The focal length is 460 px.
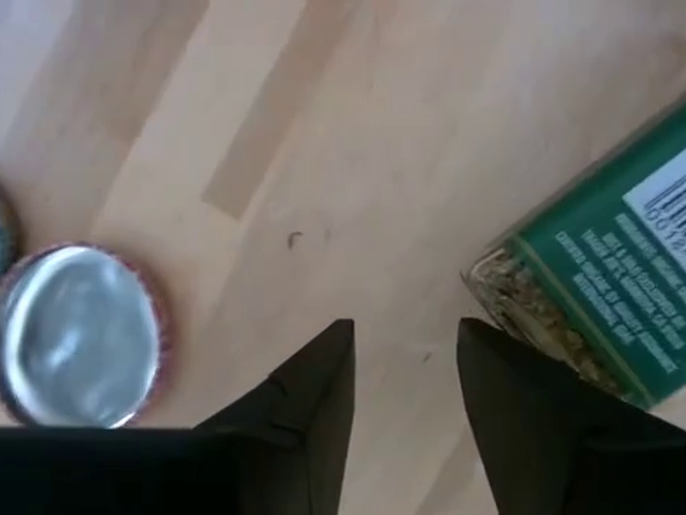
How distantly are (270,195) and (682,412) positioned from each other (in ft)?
0.417

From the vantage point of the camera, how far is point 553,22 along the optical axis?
0.128 metres

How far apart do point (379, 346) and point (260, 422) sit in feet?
0.245

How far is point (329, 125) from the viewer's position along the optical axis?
0.137m

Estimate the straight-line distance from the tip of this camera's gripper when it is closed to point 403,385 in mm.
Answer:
27

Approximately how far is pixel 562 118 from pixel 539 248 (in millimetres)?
59

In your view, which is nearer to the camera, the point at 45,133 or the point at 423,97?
the point at 423,97

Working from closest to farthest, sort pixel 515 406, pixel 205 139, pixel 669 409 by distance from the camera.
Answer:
1. pixel 515 406
2. pixel 669 409
3. pixel 205 139

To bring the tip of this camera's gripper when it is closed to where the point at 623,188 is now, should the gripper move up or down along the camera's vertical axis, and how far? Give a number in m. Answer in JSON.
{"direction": "up", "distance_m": 0.033}

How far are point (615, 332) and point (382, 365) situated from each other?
0.210 feet

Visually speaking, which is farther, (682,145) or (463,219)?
(463,219)

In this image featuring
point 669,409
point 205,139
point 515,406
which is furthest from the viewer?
point 205,139

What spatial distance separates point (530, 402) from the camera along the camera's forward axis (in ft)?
0.219

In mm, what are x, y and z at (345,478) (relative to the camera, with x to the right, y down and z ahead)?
(1, 63, 132)

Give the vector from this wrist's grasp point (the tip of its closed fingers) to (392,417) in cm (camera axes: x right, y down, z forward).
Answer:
(0.2, 2.5, 2.1)

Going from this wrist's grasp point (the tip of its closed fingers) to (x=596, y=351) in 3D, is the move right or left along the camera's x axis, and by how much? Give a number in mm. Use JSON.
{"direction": "right", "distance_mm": 36}

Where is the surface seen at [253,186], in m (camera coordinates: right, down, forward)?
(-0.027, -0.021, 0.140)

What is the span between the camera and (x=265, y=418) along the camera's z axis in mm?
62

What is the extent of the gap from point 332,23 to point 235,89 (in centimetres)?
3.5

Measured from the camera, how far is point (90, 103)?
15.1 centimetres

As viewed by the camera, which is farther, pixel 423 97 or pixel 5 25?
pixel 5 25

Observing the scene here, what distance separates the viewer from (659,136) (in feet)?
0.278

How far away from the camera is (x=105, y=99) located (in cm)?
15.0

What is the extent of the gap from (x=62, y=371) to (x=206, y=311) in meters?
0.050

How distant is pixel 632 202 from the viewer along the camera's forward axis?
0.274ft

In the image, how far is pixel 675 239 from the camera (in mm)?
82

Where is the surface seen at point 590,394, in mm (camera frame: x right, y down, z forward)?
(37, 20, 67)
